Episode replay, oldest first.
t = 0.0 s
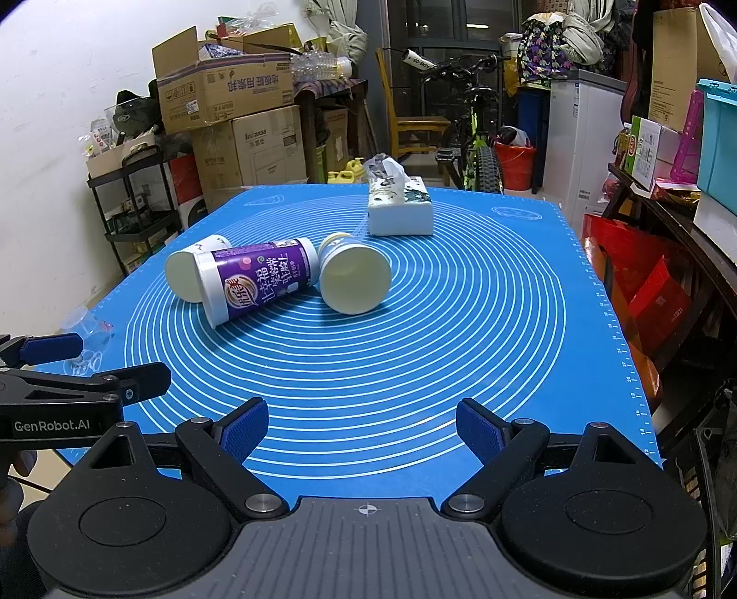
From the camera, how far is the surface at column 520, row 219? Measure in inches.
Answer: 20.5 inches
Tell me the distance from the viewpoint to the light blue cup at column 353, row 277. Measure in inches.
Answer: 12.6 inches
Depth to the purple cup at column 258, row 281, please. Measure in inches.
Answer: 12.6 inches
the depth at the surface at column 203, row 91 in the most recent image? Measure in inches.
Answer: 31.3 inches
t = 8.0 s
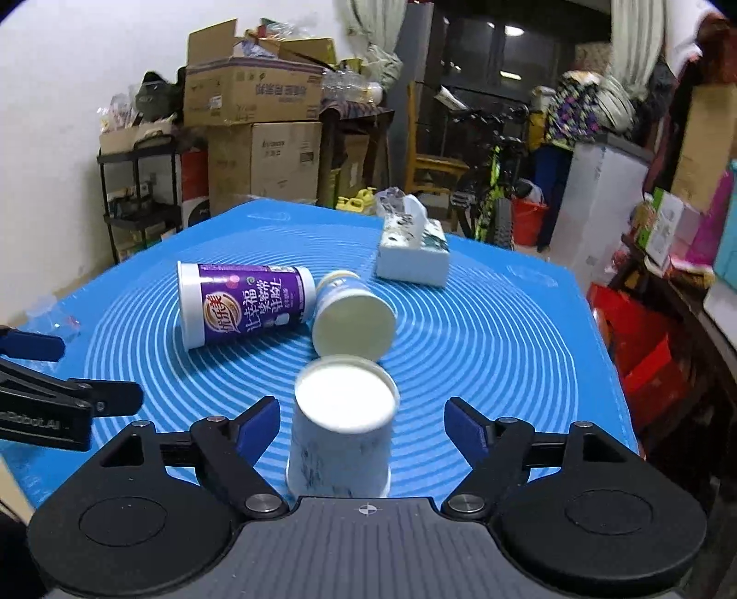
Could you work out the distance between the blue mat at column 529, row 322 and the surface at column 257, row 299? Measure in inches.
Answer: 12.5 inches
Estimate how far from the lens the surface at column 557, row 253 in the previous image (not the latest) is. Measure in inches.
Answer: 16.8 inches
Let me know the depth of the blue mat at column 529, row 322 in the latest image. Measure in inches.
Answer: 15.6 inches
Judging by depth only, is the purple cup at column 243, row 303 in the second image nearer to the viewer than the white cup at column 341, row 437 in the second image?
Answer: nope
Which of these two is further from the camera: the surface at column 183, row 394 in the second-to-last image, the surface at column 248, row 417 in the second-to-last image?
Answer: the surface at column 183, row 394 in the second-to-last image
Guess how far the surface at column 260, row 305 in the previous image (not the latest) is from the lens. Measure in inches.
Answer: 13.4 inches
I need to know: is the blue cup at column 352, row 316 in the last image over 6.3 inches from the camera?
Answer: yep
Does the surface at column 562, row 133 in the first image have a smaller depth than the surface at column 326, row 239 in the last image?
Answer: nope
